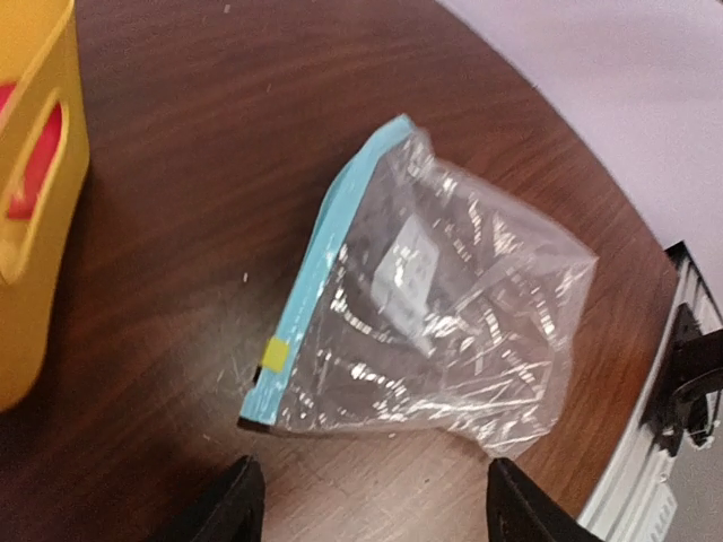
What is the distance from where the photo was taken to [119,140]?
0.208m

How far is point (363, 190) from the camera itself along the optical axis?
0.212 metres

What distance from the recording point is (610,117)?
0.424 m

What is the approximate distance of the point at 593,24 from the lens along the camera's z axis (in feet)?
1.205

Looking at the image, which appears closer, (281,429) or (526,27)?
(281,429)

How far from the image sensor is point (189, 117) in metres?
0.234

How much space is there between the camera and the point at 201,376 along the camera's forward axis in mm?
177

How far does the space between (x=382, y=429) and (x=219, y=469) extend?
8.9 cm

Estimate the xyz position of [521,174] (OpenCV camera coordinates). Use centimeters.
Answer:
(14.3, -10.3, 33.4)

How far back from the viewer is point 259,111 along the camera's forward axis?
256mm

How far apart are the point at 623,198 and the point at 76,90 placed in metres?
0.545

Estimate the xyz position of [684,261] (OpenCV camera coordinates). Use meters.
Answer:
(0.457, -0.031, 0.426)

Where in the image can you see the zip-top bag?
[441, 316]

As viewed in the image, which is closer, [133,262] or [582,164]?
[133,262]

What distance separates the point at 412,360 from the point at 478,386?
4.5 cm

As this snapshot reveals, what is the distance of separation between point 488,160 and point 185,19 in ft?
1.052

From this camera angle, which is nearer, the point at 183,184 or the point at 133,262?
the point at 133,262

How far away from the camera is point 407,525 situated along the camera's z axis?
0.593ft
